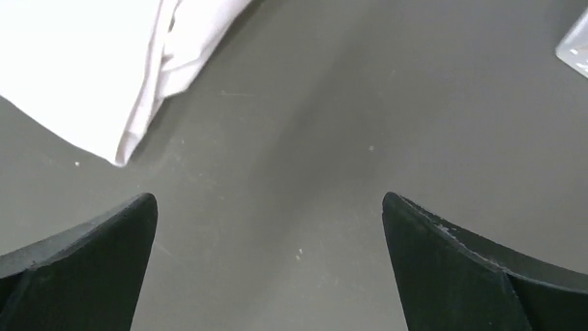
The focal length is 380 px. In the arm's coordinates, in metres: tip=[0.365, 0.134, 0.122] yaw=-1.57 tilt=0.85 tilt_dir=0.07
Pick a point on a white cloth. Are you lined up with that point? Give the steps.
White cloth: at (101, 12)
Where the gripper would land if it went straight down: (283, 175)
Gap right in the picture: about -0.112 m
Gap up in the picture: about 0.103 m
Picture right, in the arm's axes = (cos(yaw), sin(yaw)) = (cos(-1.57), sin(-1.57)) = (0.001, -1.000)
Picture up, in the arm's axes = (-sin(yaw), cos(yaw)) = (1.000, 0.001)
Move = gap right * picture right + gap up * picture up = -0.112 * (0.001, -1.000) + 0.103 * (1.000, 0.001) = (0.103, 0.112) m
Goal = tip + move = (0.365, 0.134) + (0.103, 0.112) = (0.468, 0.246) m
Distance to move = sqrt(0.103^2 + 0.112^2) = 0.152 m
Lined up (within 0.02 m)? 0.152 >= 0.02, so no
